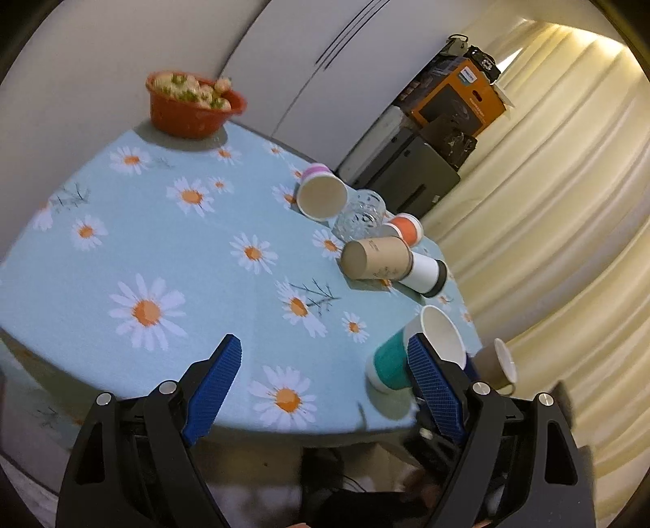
camera-nearest of the spot at pixel (525, 233) and the spot at pixel (124, 264): The spot at pixel (124, 264).
range to the spot at pixel (272, 139): 145.9 cm.
the spot at pixel (336, 66) z-depth: 111.4 cm.
the spot at pixel (474, 133) vs the spot at pixel (535, 217) farther: The spot at pixel (474, 133).
